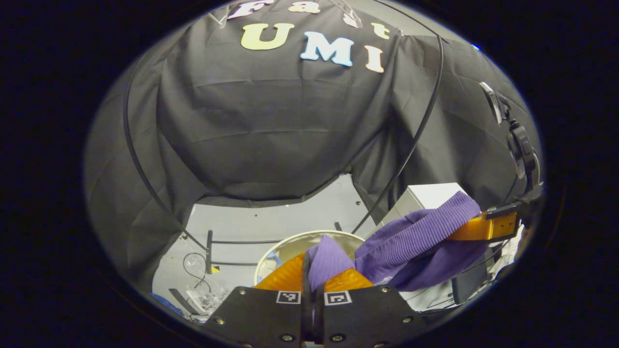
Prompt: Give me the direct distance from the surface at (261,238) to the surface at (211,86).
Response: Around 109.0 cm, point to point.

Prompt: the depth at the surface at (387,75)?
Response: 69.5 cm or so.

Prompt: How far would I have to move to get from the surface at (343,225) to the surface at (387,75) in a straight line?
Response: I get 123.2 cm.

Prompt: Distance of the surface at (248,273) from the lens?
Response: Maybe 72.6 cm.

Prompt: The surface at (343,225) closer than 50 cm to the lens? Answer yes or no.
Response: No

